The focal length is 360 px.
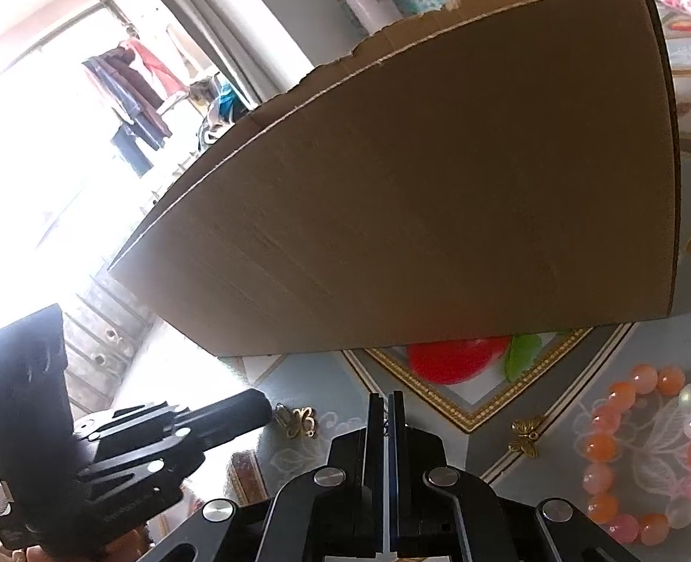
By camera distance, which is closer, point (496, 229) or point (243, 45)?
point (496, 229)

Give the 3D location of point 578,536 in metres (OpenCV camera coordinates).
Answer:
(0.045, 0.050, 0.047)

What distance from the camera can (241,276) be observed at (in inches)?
6.80

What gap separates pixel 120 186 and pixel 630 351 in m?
2.681

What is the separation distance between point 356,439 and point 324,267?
0.071 m

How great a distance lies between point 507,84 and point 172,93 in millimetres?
2467

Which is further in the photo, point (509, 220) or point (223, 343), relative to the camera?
point (223, 343)

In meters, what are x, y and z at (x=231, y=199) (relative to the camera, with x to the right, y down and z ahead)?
(-0.043, -0.030, 0.128)

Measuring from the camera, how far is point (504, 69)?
2.54 inches

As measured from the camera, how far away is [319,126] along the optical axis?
3.66 inches

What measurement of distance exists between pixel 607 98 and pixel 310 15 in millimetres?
2015

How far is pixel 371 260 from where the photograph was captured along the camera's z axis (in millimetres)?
133

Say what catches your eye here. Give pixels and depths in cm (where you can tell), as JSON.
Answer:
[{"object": "orange-pink beaded bracelet", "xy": [648, 454]}, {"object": "brown cardboard box", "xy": [440, 195], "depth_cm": 10.0}]

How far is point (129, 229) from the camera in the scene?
2.169 m

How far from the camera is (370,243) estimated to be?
0.413 feet

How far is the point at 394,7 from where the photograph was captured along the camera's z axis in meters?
1.562

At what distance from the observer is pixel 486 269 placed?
118 mm

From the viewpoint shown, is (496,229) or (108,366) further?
(108,366)
